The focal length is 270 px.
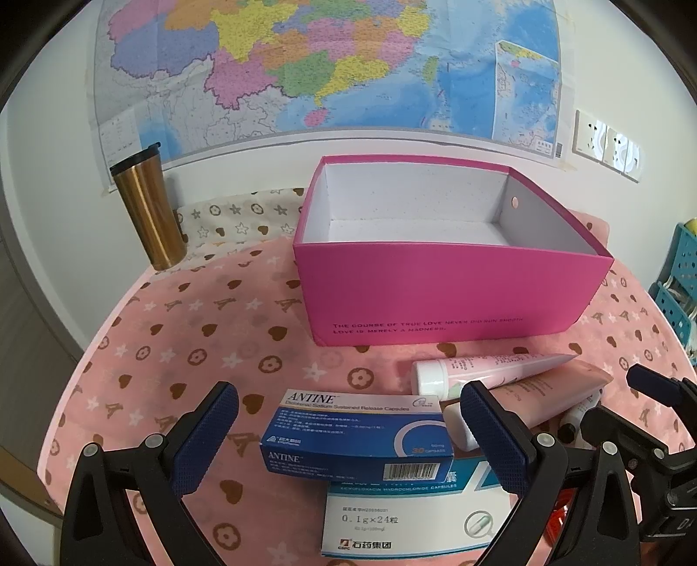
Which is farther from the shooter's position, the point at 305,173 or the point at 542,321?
the point at 305,173

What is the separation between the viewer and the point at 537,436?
61mm

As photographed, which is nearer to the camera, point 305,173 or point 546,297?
point 546,297

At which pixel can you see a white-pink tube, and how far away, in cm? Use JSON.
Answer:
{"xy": [488, 370], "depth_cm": 17.3}

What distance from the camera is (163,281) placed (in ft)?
1.05

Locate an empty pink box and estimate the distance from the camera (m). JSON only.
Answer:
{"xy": [453, 287], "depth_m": 0.186}

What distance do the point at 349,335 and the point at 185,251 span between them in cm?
33.6

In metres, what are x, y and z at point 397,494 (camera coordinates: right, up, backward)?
(0.028, -0.111, -0.128)

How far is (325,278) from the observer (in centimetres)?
18.2

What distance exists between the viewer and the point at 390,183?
0.35 metres

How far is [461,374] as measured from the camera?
0.570 ft

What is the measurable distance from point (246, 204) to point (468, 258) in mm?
364

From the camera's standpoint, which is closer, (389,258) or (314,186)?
(389,258)

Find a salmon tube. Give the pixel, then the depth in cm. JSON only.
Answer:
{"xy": [553, 392], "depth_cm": 15.2}

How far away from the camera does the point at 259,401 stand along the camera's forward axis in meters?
0.20

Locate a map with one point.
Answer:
(326, 65)

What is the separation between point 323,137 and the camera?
1.138 feet

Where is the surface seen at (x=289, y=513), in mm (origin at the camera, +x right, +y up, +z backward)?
(-39, -134, -132)

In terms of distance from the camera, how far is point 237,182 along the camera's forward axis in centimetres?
39.8

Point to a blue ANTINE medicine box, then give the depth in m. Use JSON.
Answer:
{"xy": [357, 435], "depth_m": 0.137}

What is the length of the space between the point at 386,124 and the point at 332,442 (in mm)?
400

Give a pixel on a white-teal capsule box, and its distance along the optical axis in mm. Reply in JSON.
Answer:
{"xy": [414, 518], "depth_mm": 116}

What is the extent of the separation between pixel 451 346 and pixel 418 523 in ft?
0.52
